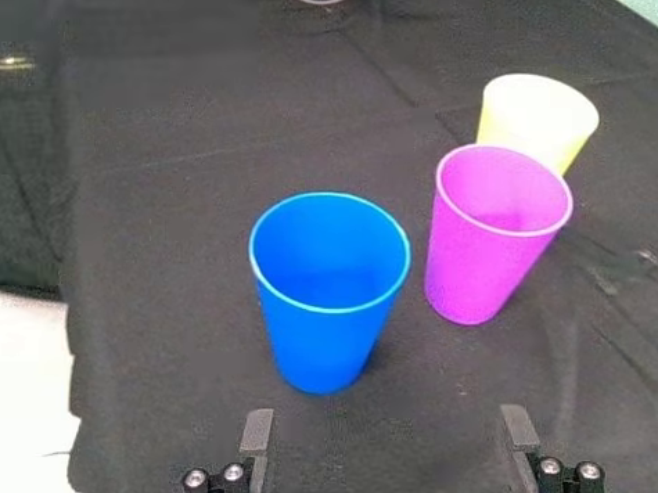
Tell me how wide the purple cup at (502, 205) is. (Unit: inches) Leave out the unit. 2.2
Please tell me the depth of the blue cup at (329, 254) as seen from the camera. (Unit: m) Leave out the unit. 0.260
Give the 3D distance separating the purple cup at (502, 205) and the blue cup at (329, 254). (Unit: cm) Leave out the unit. 10.1
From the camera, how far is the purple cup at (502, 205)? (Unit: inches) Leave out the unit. 11.6
